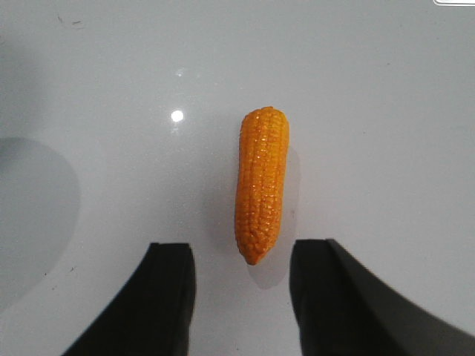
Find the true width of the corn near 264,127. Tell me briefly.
The corn near 264,127 has a width of 1.5 inches.
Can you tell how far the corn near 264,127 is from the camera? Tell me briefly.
The corn near 264,127 sits 12.3 inches from the camera.
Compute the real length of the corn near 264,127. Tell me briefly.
At full length, the corn near 264,127 measures close to 5.3 inches.
